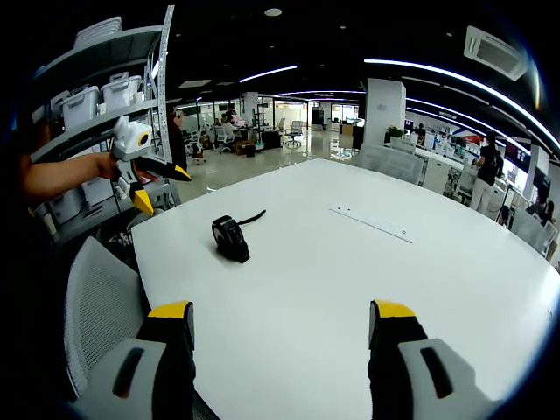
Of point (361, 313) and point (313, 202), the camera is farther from point (313, 202).
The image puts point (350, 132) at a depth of 5250 millimeters.
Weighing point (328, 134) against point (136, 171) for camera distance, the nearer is point (136, 171).
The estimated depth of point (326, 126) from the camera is 5281 millimeters.
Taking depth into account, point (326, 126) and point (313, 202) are 5573 millimeters apart.
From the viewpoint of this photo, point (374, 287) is 320 millimeters away.
